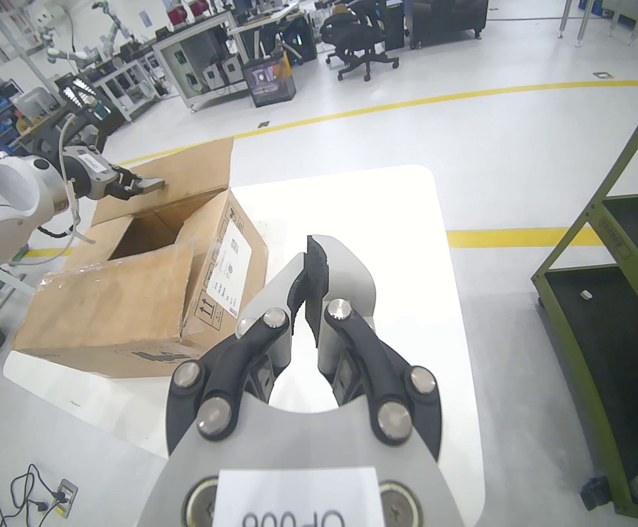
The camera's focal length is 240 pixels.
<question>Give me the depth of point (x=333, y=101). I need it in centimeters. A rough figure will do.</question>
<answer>234 centimeters</answer>
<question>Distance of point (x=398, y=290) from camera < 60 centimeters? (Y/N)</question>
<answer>Y</answer>
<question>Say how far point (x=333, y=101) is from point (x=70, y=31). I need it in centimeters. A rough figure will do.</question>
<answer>504 centimeters</answer>
